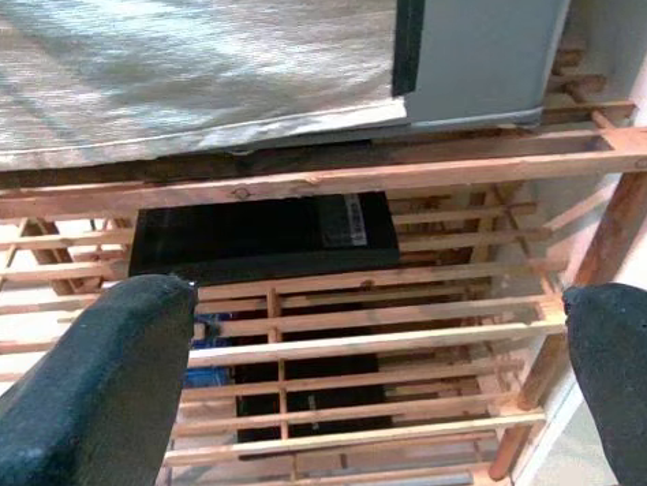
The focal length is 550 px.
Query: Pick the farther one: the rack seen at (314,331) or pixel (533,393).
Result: pixel (533,393)
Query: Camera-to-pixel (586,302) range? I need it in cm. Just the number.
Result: 9.5
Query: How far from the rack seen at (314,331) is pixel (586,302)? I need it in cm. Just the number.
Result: 45.9
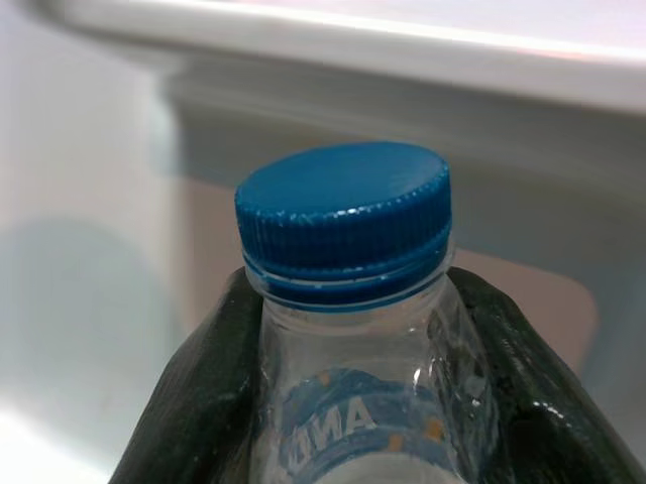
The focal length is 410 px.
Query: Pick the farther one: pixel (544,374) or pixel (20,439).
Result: pixel (20,439)
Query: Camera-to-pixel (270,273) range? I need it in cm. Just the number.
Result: 6.4
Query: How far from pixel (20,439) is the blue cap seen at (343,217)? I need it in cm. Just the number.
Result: 24.8
